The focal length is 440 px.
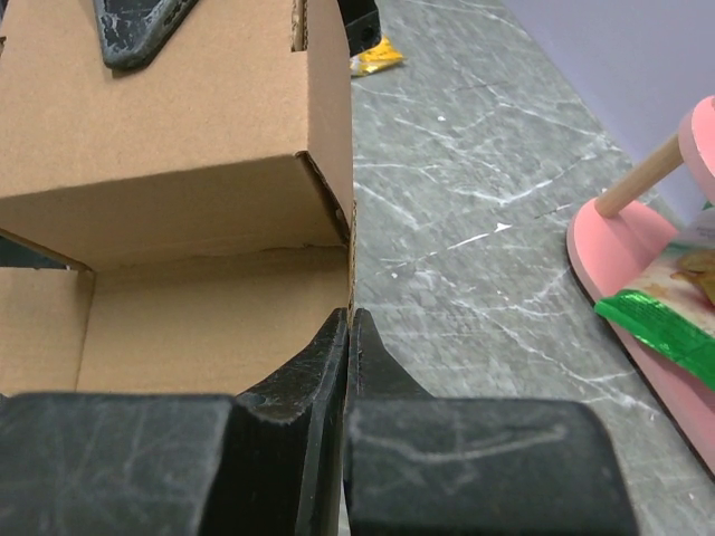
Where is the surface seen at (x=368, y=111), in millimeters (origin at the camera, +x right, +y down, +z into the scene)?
(3, -202, 571)

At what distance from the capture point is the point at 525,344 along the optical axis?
0.468 meters

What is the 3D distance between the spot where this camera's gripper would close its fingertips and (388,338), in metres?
0.290

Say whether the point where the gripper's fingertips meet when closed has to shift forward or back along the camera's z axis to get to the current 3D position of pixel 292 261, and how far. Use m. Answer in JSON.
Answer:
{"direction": "forward", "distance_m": 0.019}

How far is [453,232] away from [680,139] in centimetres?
23.2

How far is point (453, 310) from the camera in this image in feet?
1.525

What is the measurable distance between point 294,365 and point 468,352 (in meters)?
0.378

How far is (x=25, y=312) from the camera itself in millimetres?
168

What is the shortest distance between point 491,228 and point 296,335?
1.361 feet

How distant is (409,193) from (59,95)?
1.373 ft

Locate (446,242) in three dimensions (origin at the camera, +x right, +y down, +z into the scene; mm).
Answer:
(92, -26, 504)

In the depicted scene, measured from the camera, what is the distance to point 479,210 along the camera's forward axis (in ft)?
1.768

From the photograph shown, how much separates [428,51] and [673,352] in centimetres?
51.4

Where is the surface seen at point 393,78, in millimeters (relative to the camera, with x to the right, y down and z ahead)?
(39, -262, 612)

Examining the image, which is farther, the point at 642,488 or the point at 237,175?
the point at 642,488

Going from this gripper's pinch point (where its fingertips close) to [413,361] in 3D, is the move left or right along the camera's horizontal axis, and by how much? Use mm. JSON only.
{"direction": "right", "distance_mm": 52}

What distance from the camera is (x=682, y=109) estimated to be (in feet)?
1.946

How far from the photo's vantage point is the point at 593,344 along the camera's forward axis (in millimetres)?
489

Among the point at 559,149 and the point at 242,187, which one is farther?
the point at 559,149

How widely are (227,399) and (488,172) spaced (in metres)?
0.581

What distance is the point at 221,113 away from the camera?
0.396 feet

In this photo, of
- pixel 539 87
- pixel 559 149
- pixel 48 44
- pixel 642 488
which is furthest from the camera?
pixel 539 87

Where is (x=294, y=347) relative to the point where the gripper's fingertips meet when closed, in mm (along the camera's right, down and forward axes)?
(-21, 12, 11)

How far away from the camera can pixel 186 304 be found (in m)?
0.170

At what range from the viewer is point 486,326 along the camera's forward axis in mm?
466

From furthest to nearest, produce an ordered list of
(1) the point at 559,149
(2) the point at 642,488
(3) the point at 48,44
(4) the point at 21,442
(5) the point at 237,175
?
1. (1) the point at 559,149
2. (2) the point at 642,488
3. (3) the point at 48,44
4. (5) the point at 237,175
5. (4) the point at 21,442
